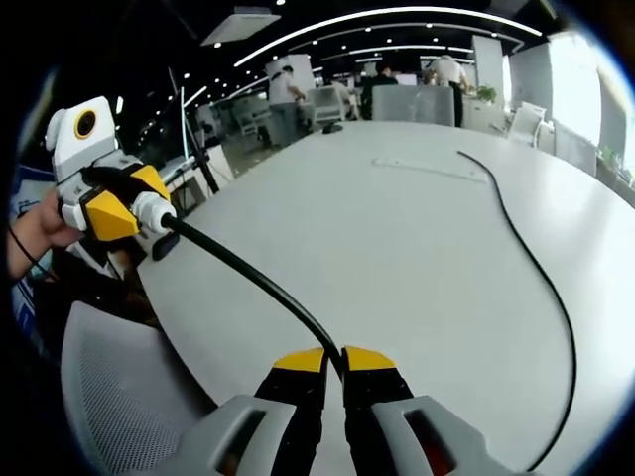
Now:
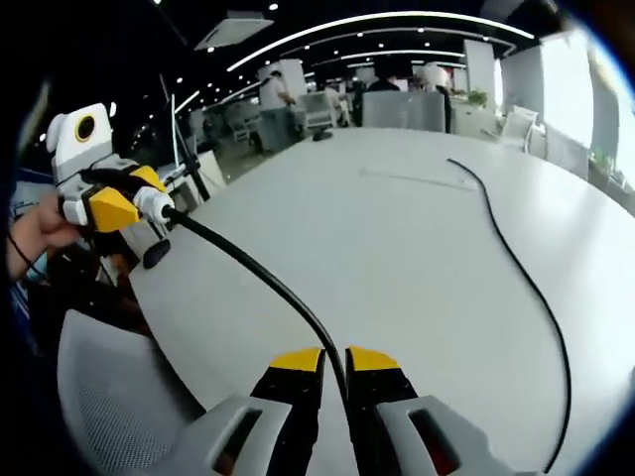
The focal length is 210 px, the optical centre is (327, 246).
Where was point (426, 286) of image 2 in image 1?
[438, 277]
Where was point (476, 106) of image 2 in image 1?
[485, 102]
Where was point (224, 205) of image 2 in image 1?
[232, 200]
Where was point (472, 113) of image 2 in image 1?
[481, 108]
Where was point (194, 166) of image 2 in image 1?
[204, 158]
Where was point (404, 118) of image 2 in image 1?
[413, 112]
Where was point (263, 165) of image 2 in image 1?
[271, 159]
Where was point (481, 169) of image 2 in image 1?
[491, 162]
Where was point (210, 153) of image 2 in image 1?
[219, 147]
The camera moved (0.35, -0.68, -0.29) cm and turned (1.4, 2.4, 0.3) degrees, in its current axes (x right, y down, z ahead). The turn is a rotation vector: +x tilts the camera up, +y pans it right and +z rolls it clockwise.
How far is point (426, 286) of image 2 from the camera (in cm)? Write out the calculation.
In image 1: (438, 277)
Lens distortion: too large to triangulate
Depth ≈ 24.3 cm
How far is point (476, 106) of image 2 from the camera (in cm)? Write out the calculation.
In image 1: (485, 102)
Lens distortion: too large to triangulate
Depth ≈ 203.3 cm
